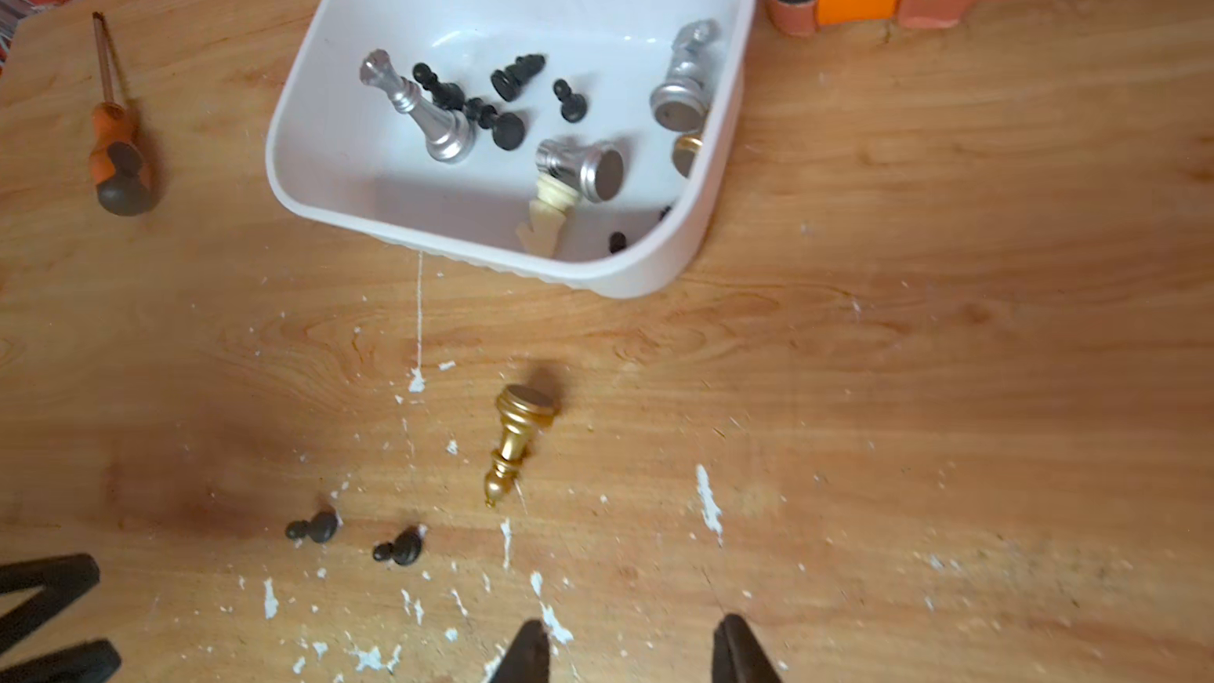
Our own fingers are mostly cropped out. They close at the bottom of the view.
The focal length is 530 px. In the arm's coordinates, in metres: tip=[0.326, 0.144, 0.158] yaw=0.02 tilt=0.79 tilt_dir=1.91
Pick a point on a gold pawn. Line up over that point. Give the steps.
Gold pawn: pixel (527, 411)
Where the gripper would land: (738, 567)
Offset right in the picture ~ -0.092 m
Offset up in the picture ~ 0.063 m
Picture right, in the arm's axes = (cos(yaw), sin(yaw)) = (cos(0.02), sin(0.02)) = (1.000, 0.020)
Picture up, in the arm's axes = (-sin(yaw), cos(yaw)) = (-0.020, 1.000)
Move = offset right * picture right + offset up * picture up = -0.092 * (1.000, 0.020) + 0.063 * (-0.020, 1.000) = (-0.093, 0.061) m
Target = tip + move = (0.326, 0.144) + (-0.093, 0.061) = (0.233, 0.205) m
Distance to move = sqrt((-0.093)**2 + 0.061**2) = 0.111 m
Lined up before the move (within 0.02 m)? 0.111 >= 0.02, so no
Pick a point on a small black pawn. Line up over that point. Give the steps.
Small black pawn: pixel (574, 104)
Where the gripper would land: (738, 567)
Offset right in the picture ~ -0.079 m
Offset up in the picture ~ 0.227 m
Picture right, in the arm's axes = (cos(yaw), sin(yaw)) = (cos(0.02), sin(0.02)) = (1.000, 0.020)
Picture up, in the arm's axes = (-sin(yaw), cos(yaw)) = (-0.020, 1.000)
Move = offset right * picture right + offset up * picture up = -0.079 * (1.000, 0.020) + 0.227 * (-0.020, 1.000) = (-0.084, 0.225) m
Target = tip + move = (0.326, 0.144) + (-0.084, 0.225) = (0.242, 0.369) m
Distance to move = sqrt((-0.084)**2 + 0.225**2) = 0.240 m
Lined up before the move (within 0.02 m)? 0.240 >= 0.02, so no
